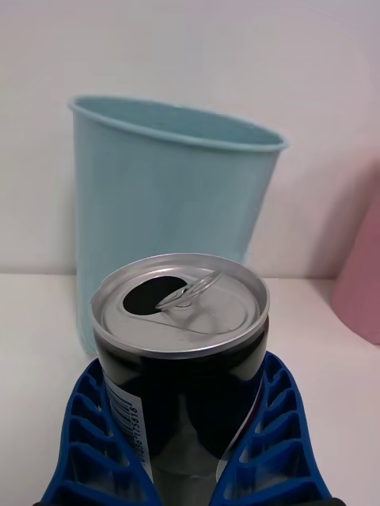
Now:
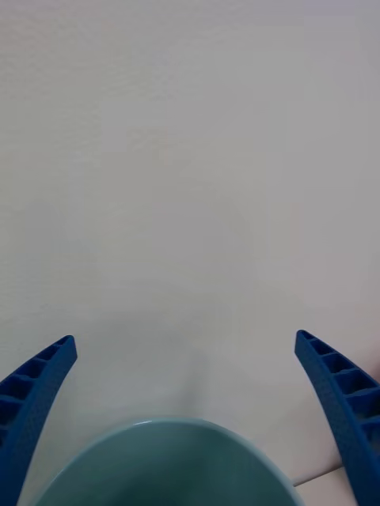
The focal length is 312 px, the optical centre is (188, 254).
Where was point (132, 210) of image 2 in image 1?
out of view
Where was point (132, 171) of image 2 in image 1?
out of view
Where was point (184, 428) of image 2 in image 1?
[200, 116]
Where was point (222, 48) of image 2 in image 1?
out of view
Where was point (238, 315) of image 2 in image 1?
[254, 50]
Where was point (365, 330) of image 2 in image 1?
[354, 116]
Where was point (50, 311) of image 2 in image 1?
out of view
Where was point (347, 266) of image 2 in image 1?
[348, 33]
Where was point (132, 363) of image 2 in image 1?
[170, 63]
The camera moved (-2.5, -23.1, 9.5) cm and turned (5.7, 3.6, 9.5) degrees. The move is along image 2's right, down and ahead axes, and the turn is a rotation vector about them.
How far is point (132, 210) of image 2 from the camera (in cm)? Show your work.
Same point in image 1: out of view, so can't triangulate
Estimated depth ~ 18.6 cm
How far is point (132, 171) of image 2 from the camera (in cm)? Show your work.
Same point in image 1: out of view, so can't triangulate
Estimated depth ~ 17.9 cm
